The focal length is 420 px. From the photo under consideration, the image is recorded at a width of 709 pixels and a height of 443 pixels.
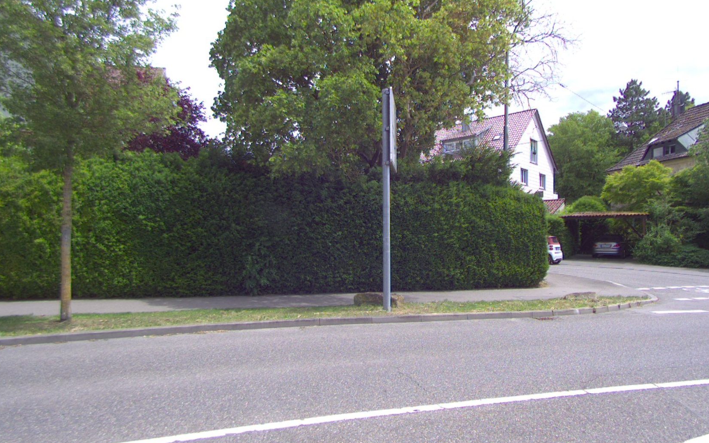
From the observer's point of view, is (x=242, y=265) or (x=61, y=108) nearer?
(x=61, y=108)

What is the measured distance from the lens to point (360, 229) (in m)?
12.3

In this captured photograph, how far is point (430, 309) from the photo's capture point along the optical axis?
856 centimetres

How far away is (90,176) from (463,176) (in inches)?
430

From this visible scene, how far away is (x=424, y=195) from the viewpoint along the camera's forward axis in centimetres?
1285

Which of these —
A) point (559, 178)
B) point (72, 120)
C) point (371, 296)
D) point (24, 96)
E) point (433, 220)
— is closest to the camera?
point (24, 96)

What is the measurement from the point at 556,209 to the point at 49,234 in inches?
1182

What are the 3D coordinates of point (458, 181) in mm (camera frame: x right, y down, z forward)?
(3319, -1219, 13405)

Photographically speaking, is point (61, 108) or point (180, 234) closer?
point (61, 108)

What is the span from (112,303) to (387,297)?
6385 millimetres

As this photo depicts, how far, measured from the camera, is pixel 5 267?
1055 centimetres

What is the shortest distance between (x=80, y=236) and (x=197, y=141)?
4384mm

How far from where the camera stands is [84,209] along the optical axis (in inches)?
429

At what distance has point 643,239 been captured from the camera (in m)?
23.0

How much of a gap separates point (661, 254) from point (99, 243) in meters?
25.3

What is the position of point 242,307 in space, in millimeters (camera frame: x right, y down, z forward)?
(-2393, 1781, 9047)

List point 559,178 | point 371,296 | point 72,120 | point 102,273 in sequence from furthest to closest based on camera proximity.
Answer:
point 559,178, point 102,273, point 371,296, point 72,120

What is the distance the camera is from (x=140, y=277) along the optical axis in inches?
437

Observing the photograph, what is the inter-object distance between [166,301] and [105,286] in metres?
2.03

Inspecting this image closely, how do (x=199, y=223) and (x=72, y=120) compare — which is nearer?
(x=72, y=120)

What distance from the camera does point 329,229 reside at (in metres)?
12.1

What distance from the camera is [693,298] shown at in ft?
36.9

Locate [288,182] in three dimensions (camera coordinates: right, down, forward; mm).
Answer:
(-1905, -1066, 12210)
